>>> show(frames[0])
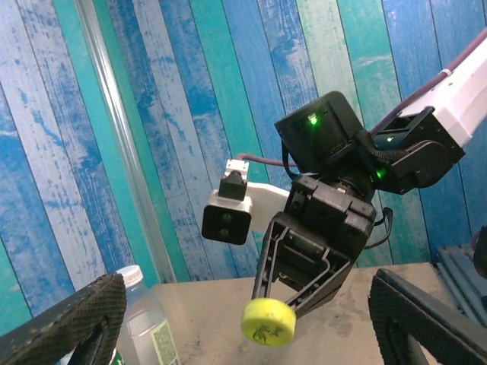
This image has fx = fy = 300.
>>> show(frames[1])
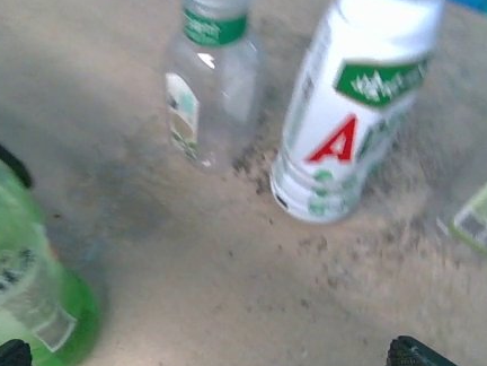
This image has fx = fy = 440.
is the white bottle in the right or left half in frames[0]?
left

